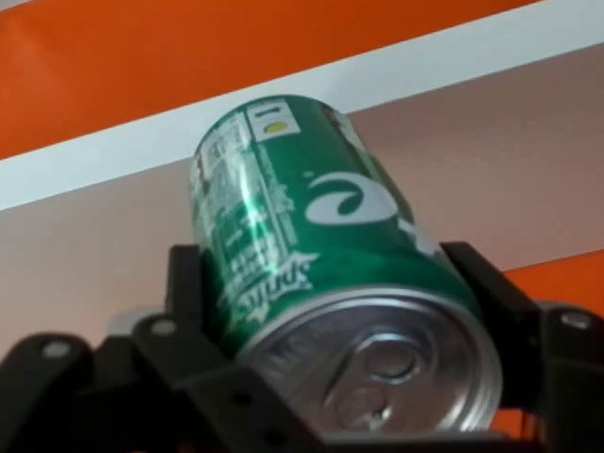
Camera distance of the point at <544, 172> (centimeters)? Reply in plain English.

In camera coordinates, the point at <544, 172> has a depth of 32.8 cm.

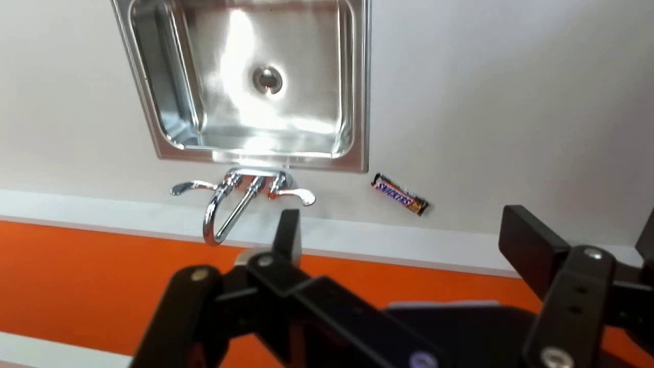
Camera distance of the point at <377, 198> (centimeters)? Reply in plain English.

In camera coordinates, the point at <377, 198> has a depth of 79.0 cm.

